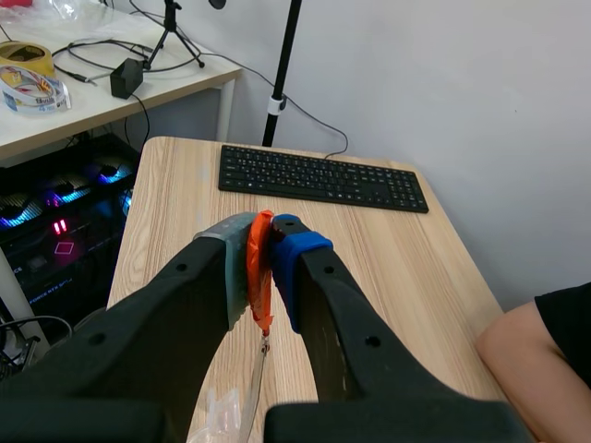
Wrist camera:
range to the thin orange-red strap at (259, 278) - 4.6 inches
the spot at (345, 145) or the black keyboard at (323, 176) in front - The black keyboard at (323, 176)
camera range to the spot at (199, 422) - 14.5 inches
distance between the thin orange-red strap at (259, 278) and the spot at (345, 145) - 32.5 inches
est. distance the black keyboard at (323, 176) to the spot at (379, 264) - 8.2 inches
